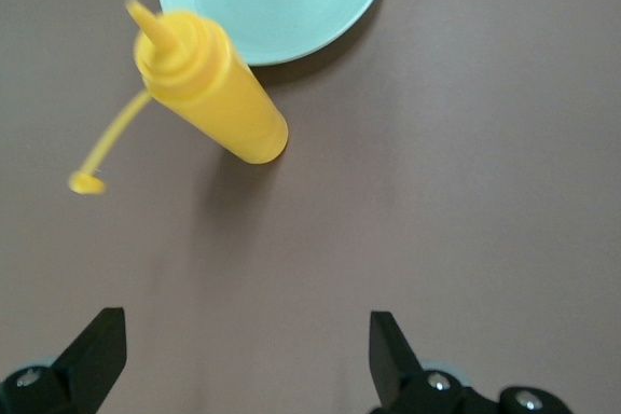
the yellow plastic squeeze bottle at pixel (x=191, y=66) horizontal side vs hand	Left
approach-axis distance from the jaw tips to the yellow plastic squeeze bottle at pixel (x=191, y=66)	3.5 cm
